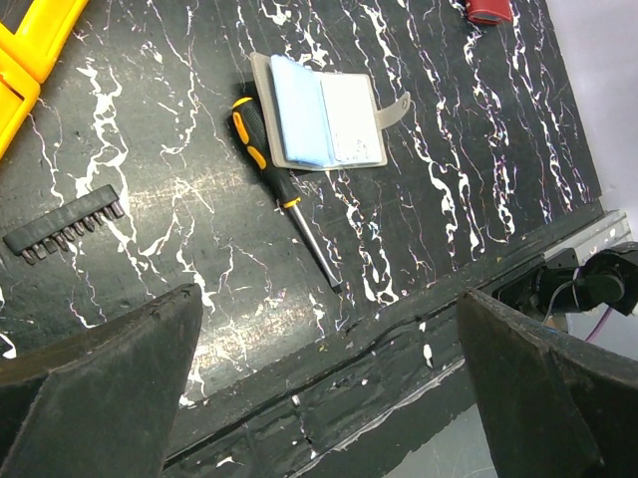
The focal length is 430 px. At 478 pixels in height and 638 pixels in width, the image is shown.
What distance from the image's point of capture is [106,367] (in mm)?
89

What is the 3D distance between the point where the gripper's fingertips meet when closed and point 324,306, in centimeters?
27.3

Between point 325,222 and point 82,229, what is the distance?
212mm

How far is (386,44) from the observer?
50.4cm

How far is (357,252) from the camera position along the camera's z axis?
1.462ft

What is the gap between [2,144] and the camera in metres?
0.277

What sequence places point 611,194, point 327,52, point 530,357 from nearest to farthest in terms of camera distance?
point 530,357 → point 327,52 → point 611,194

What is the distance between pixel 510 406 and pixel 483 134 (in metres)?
0.536

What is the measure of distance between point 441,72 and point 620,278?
326mm

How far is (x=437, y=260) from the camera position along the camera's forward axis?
502mm

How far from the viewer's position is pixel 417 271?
1.589 ft

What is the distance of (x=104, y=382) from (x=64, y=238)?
26.9 cm

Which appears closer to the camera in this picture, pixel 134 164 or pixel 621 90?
pixel 134 164

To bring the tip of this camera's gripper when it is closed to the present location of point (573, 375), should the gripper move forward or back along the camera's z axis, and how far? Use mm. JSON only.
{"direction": "back", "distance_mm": 73}

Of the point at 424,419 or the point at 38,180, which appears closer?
the point at 38,180

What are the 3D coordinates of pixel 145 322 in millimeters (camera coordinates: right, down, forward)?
(-43, 21, 107)

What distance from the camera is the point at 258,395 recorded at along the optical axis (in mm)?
377

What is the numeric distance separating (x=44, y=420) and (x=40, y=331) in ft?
0.915

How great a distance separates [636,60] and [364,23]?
0.470 meters

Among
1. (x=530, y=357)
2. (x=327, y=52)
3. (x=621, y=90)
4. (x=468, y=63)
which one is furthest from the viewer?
(x=621, y=90)

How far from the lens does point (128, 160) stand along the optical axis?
346 millimetres

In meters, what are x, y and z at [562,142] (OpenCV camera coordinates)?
(0.392, -0.154, 0.674)

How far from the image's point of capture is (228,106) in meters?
0.396

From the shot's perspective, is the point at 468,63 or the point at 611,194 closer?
the point at 468,63

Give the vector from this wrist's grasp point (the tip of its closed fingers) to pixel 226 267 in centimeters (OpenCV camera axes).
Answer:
(-8.2, 0.6, 22.7)

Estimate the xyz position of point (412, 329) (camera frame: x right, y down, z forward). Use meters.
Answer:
(0.104, 0.100, 0.475)

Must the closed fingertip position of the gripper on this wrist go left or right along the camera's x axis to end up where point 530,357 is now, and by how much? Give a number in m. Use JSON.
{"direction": "right", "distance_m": 0.043}
